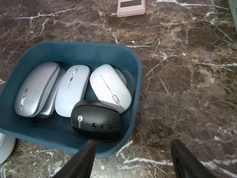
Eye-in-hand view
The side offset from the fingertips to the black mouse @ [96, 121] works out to 6 cm left.
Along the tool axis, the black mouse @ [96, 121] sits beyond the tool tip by 6 cm.
